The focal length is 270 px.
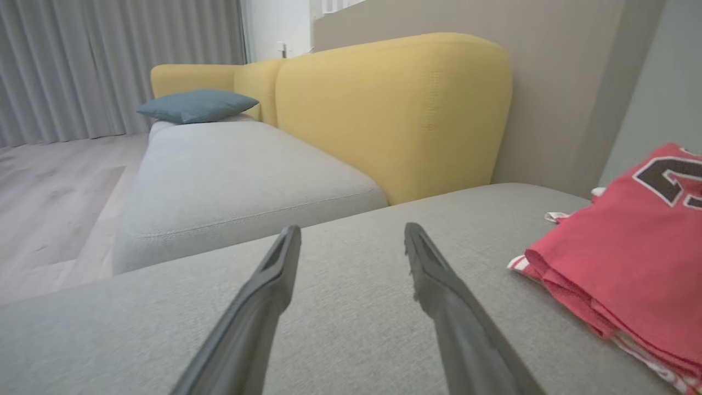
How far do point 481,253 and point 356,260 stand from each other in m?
0.15

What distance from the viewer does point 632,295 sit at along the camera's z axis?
0.655ft

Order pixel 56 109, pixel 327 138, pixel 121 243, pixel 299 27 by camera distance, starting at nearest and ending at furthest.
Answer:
pixel 121 243
pixel 327 138
pixel 299 27
pixel 56 109

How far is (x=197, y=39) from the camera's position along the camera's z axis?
2.84 m

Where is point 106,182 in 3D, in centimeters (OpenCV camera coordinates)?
(-145.6, -16.1, 154.4)

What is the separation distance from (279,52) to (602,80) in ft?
7.06

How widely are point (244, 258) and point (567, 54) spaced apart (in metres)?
0.79

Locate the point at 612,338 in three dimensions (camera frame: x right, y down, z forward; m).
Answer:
(0.217, 0.107, 0.210)

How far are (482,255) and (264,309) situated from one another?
0.30 m

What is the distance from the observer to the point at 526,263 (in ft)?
0.88

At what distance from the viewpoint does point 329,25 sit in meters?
1.43

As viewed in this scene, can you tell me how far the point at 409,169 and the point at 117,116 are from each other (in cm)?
346.0

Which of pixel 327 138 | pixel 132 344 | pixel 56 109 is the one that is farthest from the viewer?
pixel 56 109

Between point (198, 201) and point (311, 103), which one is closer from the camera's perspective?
point (198, 201)

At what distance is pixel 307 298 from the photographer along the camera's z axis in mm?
248

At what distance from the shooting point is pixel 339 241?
1.133ft

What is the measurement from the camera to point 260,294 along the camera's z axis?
0.242ft

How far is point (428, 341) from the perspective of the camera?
20.6cm

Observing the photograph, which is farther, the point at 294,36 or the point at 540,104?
the point at 294,36

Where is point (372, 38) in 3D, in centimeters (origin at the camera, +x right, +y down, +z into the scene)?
(9.3, -73.7, 113.8)

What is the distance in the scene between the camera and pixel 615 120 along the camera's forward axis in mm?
665

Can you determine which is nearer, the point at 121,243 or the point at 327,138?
the point at 121,243

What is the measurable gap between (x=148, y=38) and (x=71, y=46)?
0.67m
